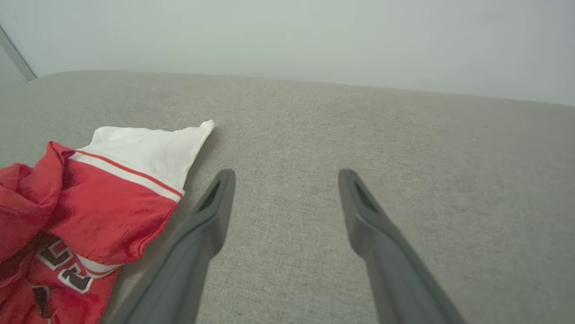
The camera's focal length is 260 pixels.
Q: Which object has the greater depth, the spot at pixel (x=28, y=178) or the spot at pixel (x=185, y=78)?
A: I think the spot at pixel (x=185, y=78).
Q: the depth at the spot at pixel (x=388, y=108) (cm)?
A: Maybe 34.8 centimetres.
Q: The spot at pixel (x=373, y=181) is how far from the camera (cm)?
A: Close to 25.1 centimetres.
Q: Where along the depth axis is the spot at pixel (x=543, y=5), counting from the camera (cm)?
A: Approximately 39.8 centimetres.
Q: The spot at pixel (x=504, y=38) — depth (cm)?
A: 44.3 centimetres.
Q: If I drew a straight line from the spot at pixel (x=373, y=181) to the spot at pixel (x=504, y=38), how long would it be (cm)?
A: It comes to 42.2 centimetres.
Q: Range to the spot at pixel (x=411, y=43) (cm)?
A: 48.8 centimetres, roughly.
